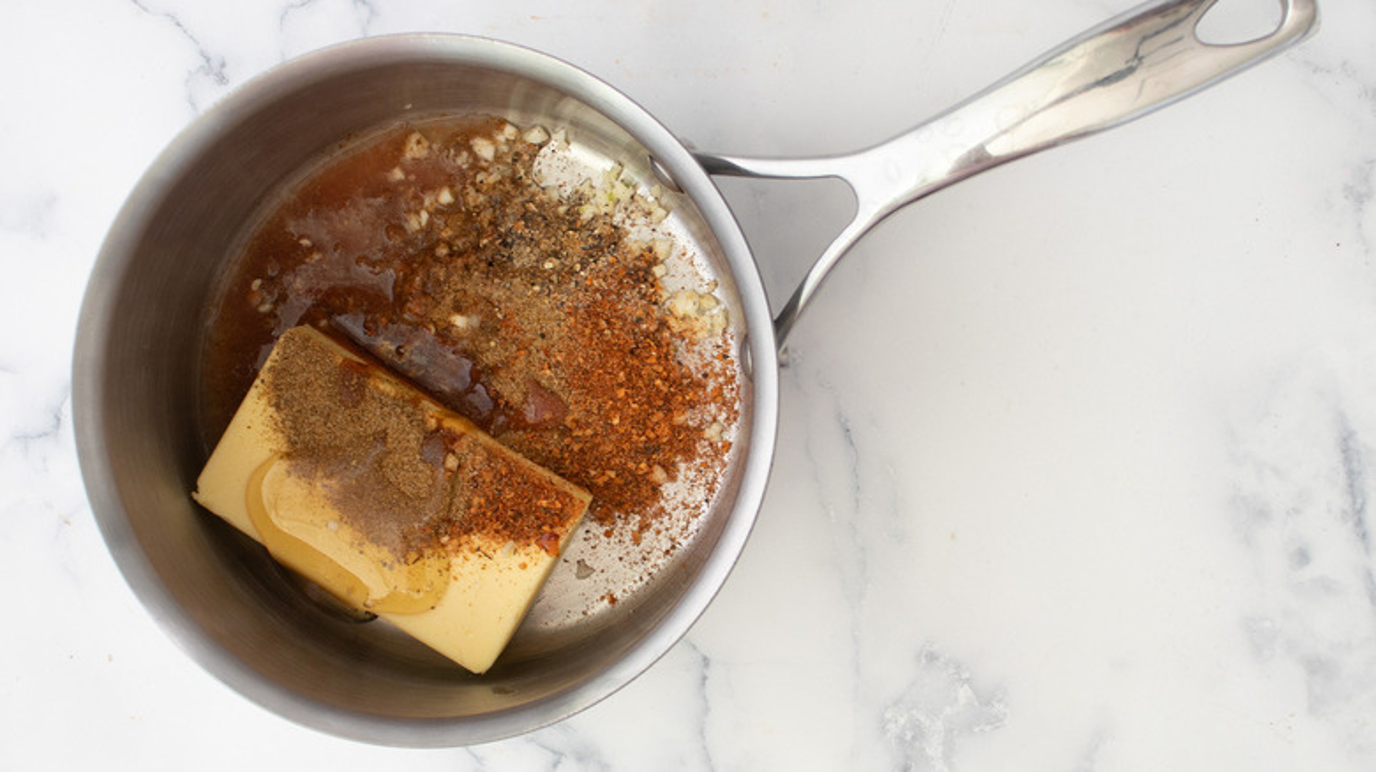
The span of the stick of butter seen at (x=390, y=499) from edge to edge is 6 cm.
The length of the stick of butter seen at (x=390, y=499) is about 9 cm.
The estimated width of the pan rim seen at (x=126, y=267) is 16 cm.
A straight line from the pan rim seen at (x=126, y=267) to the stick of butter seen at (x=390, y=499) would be 8 cm long.
